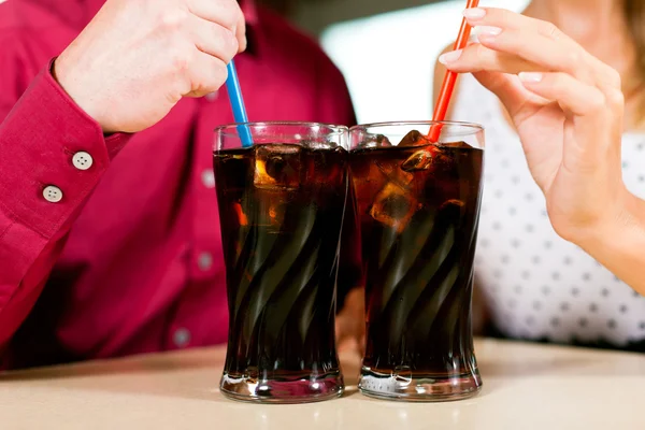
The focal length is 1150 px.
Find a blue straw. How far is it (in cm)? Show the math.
Pixel: (238, 104)
Opposite edges: (229, 62), (247, 146)
Size in the image = sqrt((247 - 229)^2 + (146 - 62)^2) = 86 px
Actual size ≈ 4.9 cm
Distance from the camera = focal length * actual size / size in the image = 1150 * 4.9 / 86 = 65.5 cm
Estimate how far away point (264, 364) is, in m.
0.626
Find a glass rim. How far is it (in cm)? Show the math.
Pixel: (284, 124)
Opposite edges: (215, 127), (348, 127)
Size in the image = 348 - 215 = 133 px
Actual size ≈ 7.4 cm
Distance from the camera = focal length * actual size / size in the image = 1150 * 7.4 / 133 = 64.0 cm
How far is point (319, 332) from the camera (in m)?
0.637
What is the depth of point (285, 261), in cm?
62.4
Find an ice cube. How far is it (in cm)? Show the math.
Pixel: (393, 206)
Opposite edges: (386, 184), (402, 230)
Size in the image = sqrt((402 - 386)^2 + (230 - 184)^2) = 49 px
Actual size ≈ 2.7 cm
Distance from the camera = focal length * actual size / size in the image = 1150 * 2.7 / 49 = 63.4 cm
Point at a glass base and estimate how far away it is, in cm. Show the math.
Pixel: (283, 388)
Opposite edges: (219, 389), (344, 387)
Size in the image = sqrt((344 - 219)^2 + (389 - 387)^2) = 125 px
Actual size ≈ 6.8 cm
Distance from the camera = focal length * actual size / size in the image = 1150 * 6.8 / 125 = 62.6 cm
